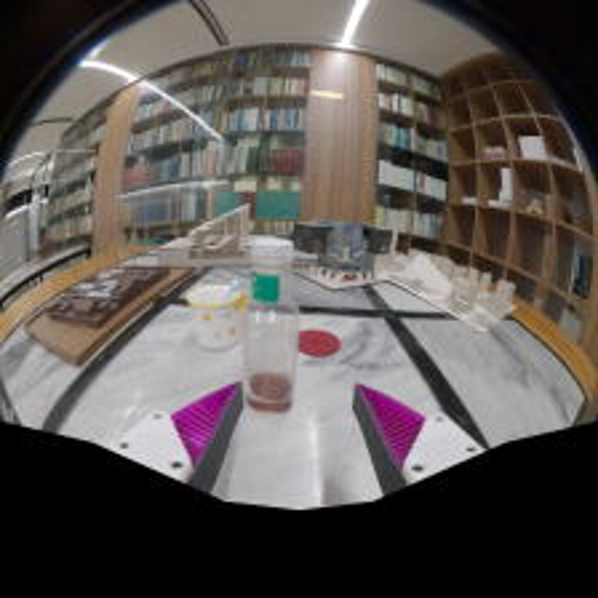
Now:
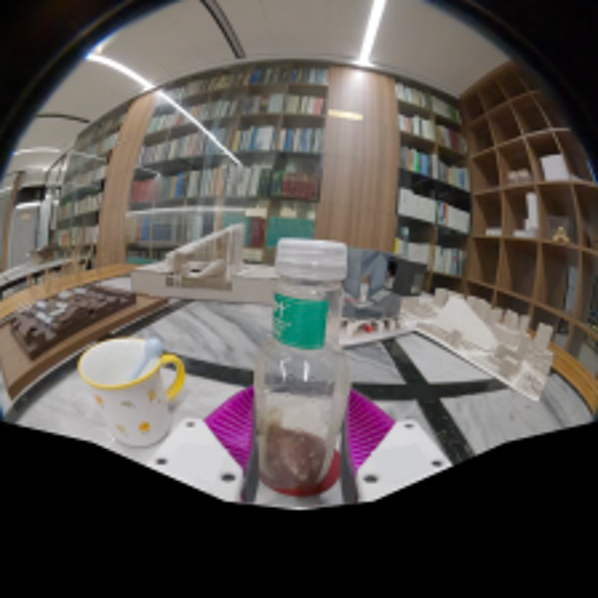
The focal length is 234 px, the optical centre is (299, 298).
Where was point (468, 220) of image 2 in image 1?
[445, 188]
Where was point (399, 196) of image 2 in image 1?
[378, 167]
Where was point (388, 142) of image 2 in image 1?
[368, 119]
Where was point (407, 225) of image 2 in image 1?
[387, 192]
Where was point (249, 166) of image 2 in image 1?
[237, 146]
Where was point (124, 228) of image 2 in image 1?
[118, 213]
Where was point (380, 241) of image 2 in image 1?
[361, 208]
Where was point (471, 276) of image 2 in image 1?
[449, 239]
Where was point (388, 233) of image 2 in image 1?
[369, 201]
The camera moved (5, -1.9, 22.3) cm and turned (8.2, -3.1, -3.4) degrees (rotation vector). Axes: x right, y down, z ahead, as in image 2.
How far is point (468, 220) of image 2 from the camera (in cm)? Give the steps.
Same point in image 1: (445, 188)
Lens distortion: too large to triangulate
Depth ~ 194.3 cm
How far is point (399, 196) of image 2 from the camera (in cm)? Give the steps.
Same point in image 1: (378, 167)
Lens distortion: too large to triangulate
Depth ~ 194.7 cm
